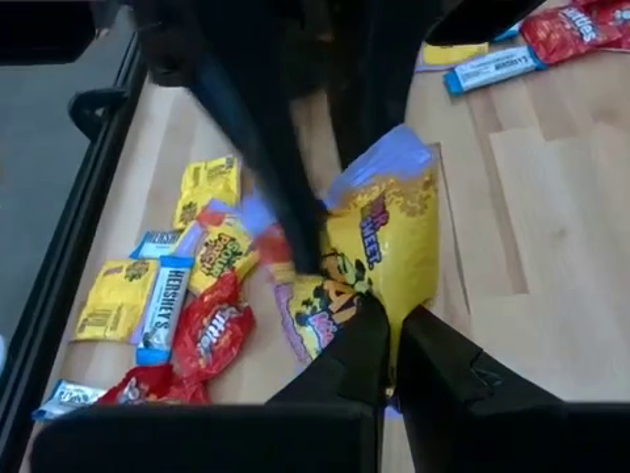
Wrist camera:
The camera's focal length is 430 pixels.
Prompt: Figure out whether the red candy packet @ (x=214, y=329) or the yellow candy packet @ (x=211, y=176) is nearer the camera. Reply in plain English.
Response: That would be the red candy packet.

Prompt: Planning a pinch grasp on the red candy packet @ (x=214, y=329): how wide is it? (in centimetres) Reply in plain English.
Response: Around 7.1 cm across.

